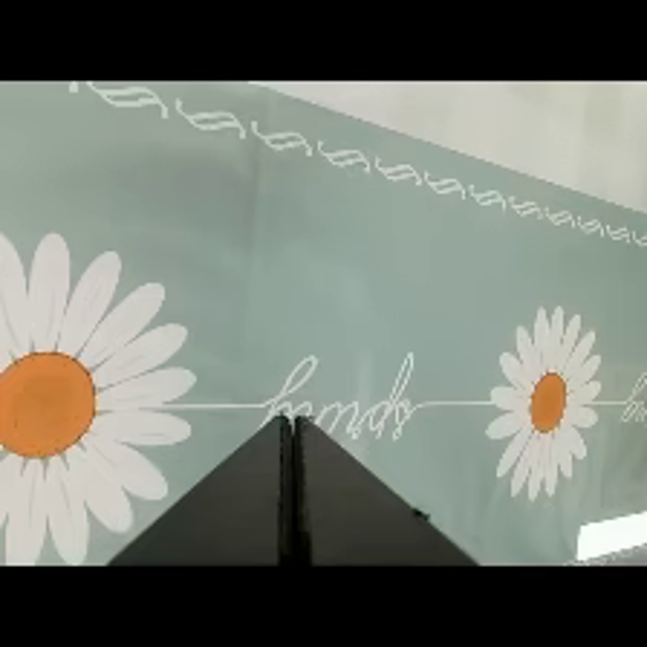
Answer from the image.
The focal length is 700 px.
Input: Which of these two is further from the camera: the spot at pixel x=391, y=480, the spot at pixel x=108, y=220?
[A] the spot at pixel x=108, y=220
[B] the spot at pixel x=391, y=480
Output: B
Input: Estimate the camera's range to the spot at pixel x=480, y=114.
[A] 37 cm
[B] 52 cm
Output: A
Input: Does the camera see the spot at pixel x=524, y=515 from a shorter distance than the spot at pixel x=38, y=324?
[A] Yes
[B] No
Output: B
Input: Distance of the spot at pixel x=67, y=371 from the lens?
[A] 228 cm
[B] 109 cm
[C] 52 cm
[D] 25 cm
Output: D
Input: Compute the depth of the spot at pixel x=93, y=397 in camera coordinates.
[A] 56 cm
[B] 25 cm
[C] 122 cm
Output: B
